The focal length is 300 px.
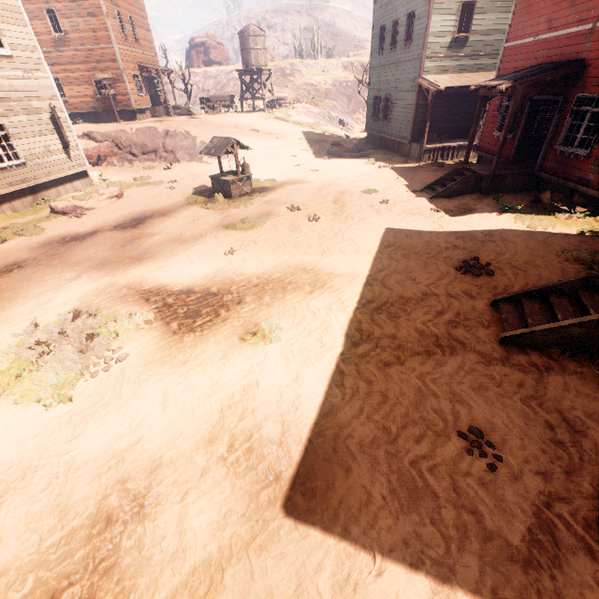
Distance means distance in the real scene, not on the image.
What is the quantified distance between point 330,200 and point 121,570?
39.1 ft

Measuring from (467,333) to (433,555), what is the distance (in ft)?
11.9

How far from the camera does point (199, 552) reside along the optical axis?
307 cm

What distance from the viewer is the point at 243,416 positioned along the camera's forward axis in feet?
14.1

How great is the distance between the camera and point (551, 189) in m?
10.6

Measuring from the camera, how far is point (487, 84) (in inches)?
403

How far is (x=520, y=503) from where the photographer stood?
325 cm

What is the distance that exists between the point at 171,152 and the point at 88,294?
17315mm

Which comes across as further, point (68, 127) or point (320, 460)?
point (68, 127)

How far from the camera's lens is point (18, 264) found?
8.95 m

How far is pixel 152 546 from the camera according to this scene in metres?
3.14

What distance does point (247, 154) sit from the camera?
2008cm

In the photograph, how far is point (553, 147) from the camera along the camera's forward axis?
1034cm

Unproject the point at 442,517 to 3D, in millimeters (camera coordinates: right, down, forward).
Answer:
(1517, 2313, 3184)

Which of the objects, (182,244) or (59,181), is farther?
(59,181)

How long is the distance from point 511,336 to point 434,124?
1766 cm

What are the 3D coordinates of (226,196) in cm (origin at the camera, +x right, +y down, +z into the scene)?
(-337, -474, 1373)

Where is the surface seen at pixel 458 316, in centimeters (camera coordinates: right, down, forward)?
(312, 34, 589)

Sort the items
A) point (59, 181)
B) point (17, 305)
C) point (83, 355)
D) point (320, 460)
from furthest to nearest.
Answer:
1. point (59, 181)
2. point (17, 305)
3. point (83, 355)
4. point (320, 460)

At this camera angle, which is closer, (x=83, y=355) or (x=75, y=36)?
(x=83, y=355)

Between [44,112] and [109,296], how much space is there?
13389 millimetres

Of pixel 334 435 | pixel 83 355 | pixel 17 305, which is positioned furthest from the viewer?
pixel 17 305

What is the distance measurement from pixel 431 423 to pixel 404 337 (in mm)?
1724
